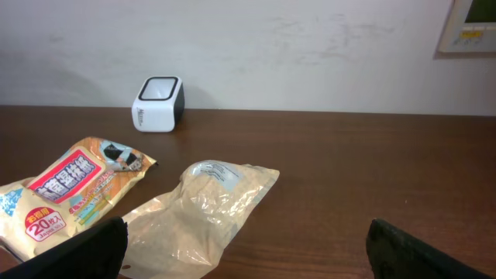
### Is the TCP nearer the yellow snack bag near column 56, row 202 or the white packet near column 183, row 227? Tell me briefly.
That's the white packet.

